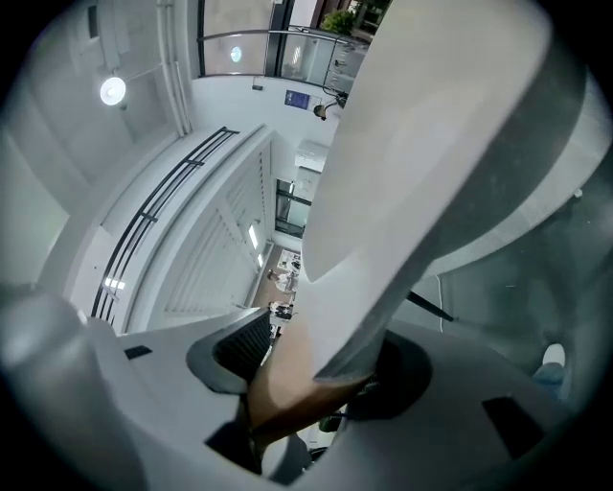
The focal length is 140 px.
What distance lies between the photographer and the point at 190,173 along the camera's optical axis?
6.085 feet

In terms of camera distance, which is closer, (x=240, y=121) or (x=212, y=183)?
(x=212, y=183)

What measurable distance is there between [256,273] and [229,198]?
10.724 ft

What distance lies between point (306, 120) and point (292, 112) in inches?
11.63

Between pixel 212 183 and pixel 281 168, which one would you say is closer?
pixel 212 183

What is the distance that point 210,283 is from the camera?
2.576m

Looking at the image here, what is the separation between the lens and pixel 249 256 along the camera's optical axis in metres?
4.367

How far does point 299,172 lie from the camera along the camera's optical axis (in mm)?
2827

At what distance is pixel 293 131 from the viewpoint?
2403 mm

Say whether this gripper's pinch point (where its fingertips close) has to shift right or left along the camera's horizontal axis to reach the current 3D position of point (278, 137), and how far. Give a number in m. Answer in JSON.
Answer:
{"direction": "left", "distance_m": 0.560}

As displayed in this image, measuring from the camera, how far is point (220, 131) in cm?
237.8

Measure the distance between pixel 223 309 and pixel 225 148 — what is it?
3843 millimetres

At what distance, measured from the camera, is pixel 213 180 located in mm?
1687

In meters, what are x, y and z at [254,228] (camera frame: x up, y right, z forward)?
(0.317, -1.224, 3.314)

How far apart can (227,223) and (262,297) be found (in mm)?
3381

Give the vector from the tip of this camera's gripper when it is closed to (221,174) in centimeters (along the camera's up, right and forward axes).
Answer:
(100.6, -117.3, 165.0)

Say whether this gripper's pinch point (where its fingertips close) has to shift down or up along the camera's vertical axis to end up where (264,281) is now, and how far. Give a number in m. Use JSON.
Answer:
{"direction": "down", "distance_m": 1.384}

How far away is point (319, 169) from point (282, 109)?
1324mm

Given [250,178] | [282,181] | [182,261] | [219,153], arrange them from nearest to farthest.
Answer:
[182,261] → [219,153] → [250,178] → [282,181]

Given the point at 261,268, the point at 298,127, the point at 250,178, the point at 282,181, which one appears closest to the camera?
the point at 298,127

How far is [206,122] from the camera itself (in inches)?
91.23

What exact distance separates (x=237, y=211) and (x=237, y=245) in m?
0.952

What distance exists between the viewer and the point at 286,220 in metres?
5.029

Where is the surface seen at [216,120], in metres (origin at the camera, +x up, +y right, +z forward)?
(2.639, -1.930, 2.287)

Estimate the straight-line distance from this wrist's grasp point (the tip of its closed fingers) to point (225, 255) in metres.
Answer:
3.378

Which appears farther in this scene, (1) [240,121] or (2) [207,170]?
(1) [240,121]

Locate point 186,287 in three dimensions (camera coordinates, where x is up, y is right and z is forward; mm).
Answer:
(-699, -1852, 1816)
